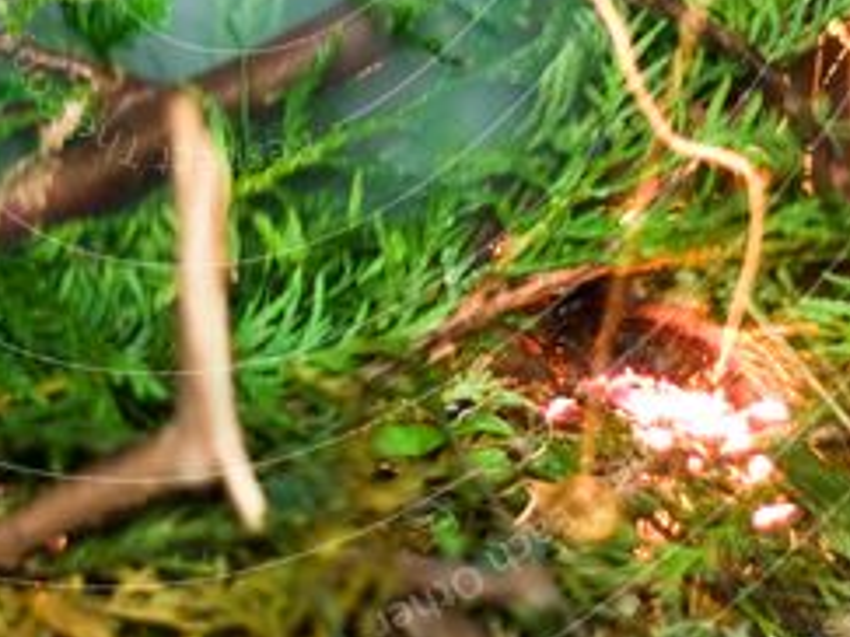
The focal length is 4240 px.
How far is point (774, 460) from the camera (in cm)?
69.2
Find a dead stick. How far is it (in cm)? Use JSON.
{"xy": [85, 491], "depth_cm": 65.0}
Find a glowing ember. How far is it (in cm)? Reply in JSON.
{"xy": [690, 425], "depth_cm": 70.2}
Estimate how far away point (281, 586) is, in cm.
64.1
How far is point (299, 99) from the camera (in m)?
0.74
